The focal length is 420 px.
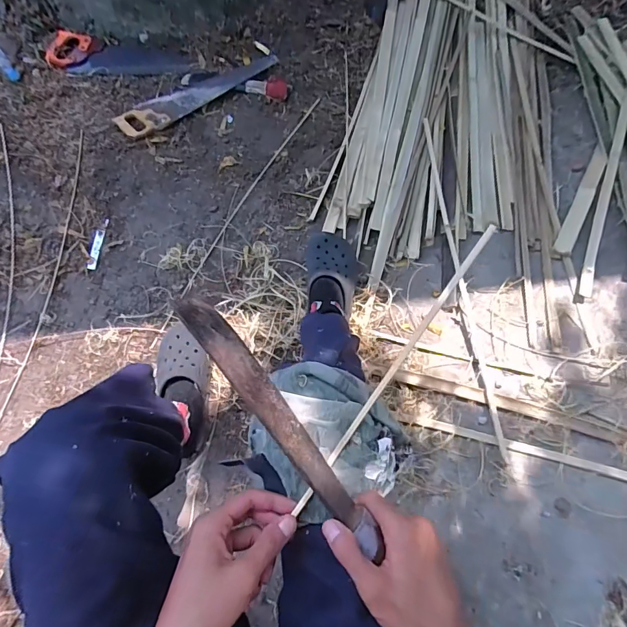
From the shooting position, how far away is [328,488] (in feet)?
1.280

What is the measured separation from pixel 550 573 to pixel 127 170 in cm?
137.9

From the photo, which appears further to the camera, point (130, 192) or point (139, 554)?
point (130, 192)

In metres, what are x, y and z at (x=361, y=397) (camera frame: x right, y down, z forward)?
(0.051, 0.090, 0.453)

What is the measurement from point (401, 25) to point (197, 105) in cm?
67.8

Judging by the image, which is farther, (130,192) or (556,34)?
(556,34)

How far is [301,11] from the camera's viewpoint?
4.410ft

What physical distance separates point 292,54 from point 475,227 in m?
0.801

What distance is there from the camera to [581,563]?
2.559ft

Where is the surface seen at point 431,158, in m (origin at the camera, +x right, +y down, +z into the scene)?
(0.319, -0.421, 1.143)

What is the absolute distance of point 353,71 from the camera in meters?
1.304

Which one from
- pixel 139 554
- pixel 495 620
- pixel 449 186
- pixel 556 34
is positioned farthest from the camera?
pixel 556 34

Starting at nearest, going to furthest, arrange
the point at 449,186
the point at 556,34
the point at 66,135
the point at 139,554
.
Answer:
the point at 139,554
the point at 449,186
the point at 66,135
the point at 556,34

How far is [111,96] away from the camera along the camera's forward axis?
1293 millimetres

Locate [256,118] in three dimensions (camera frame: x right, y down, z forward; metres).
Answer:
(-0.170, -0.585, 1.264)

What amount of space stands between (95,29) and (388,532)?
1689 mm

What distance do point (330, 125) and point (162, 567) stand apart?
3.949 ft

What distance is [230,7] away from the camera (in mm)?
1346

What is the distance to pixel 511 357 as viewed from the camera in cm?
94.5

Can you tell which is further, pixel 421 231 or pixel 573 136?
pixel 573 136

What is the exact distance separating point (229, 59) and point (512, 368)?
4.038 feet

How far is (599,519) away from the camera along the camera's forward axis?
0.806m

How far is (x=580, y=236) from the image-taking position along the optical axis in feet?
3.515
